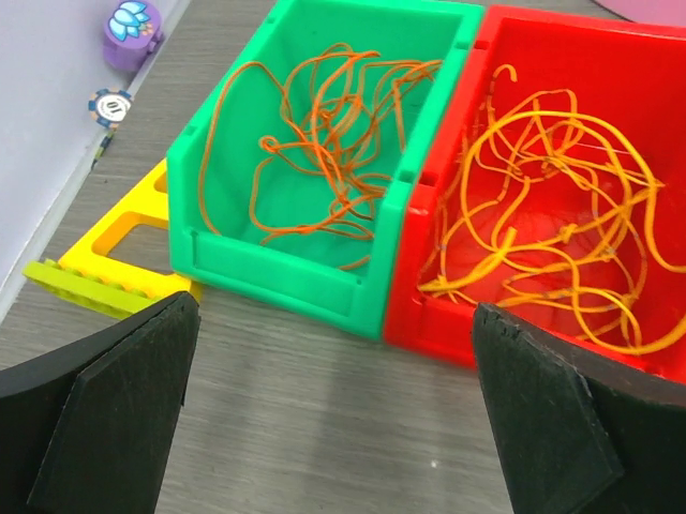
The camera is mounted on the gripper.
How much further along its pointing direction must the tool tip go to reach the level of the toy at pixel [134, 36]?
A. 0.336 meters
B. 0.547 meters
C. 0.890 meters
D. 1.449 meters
A
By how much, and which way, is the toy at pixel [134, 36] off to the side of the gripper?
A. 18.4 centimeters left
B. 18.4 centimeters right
A
